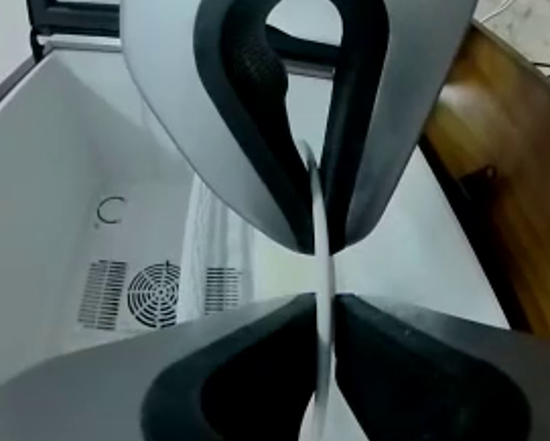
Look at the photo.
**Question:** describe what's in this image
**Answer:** A grey and black gripper closes on a thin pale strip above a white box-like container with vents inside, next to a brown wooden surface on the right.

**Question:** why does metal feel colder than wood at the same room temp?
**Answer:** Metal conducts heat away from your skin faster than wood does.

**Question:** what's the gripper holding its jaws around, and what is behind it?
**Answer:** A thin whitish strip or cord is between the jaws, with a white box-like interior behind it.

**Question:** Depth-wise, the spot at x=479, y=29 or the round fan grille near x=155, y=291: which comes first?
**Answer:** spot at x=479, y=29

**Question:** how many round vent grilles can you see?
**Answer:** There is one round vent grille.

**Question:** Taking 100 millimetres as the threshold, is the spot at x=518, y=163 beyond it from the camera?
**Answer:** Yes.

